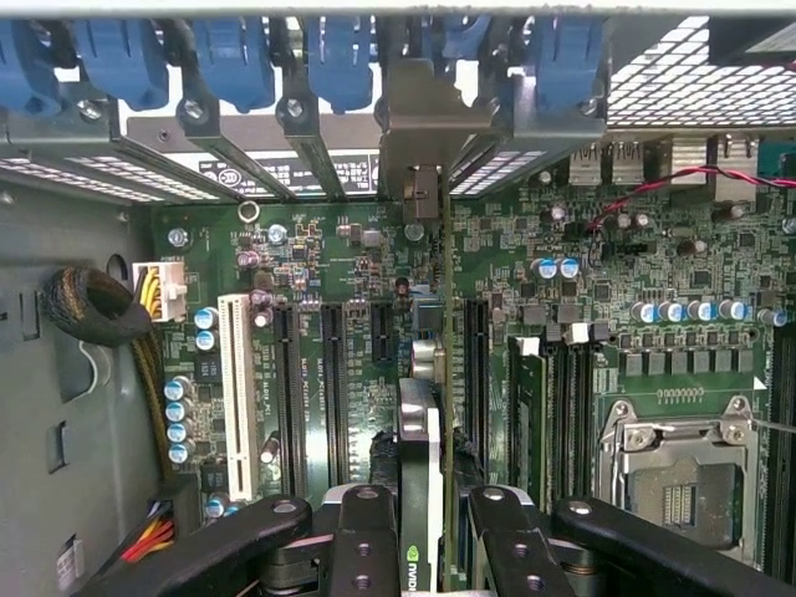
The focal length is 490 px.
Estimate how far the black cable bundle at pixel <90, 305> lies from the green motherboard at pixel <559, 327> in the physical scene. 16.9 cm.
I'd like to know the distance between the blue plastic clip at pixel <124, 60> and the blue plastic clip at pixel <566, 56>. 7.8 cm.
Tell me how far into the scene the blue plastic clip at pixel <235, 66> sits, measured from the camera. 8.5 cm.
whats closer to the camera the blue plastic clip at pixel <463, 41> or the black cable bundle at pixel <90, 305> The blue plastic clip.
